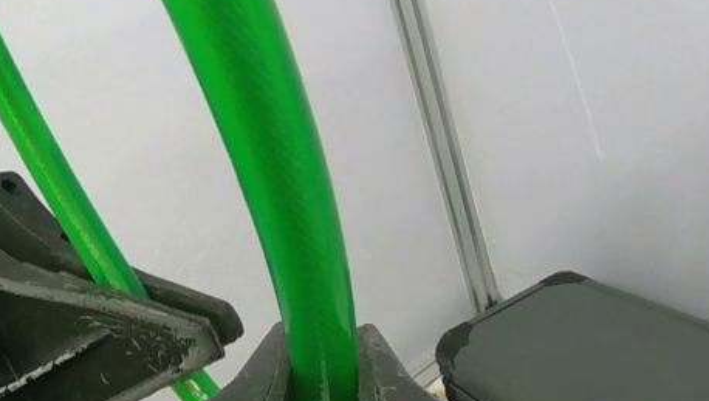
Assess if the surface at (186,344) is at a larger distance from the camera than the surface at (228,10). Yes.
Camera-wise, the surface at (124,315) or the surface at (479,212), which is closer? surface at (124,315)
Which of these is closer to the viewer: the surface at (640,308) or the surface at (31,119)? surface at (31,119)
